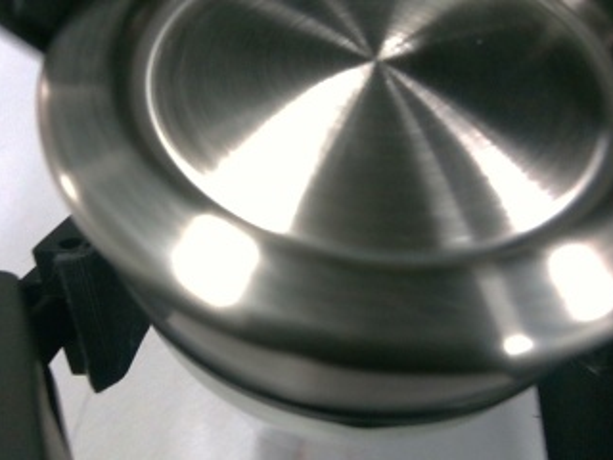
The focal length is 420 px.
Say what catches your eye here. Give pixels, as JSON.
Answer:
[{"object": "lid", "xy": [384, 144]}]

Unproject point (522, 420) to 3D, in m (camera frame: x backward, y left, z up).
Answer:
(-0.186, -0.098, -0.087)

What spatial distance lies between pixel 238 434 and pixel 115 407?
0.177ft

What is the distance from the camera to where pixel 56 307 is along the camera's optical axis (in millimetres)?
80

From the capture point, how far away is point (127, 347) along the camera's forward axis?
90 millimetres

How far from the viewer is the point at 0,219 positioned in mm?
220

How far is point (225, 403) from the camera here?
180 mm

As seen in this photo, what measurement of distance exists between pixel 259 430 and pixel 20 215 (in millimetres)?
168

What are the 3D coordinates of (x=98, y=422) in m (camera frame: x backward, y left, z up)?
(-0.175, 0.088, -0.081)

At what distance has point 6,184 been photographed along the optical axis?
231 millimetres

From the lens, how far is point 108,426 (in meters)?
0.17

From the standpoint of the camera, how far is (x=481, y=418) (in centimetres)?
18.5

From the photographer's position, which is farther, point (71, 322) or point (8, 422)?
point (71, 322)

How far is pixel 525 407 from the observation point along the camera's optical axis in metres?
0.19

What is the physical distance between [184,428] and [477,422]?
0.13 meters

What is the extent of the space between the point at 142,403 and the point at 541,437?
0.18 meters

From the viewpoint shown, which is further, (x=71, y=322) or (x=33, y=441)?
(x=71, y=322)
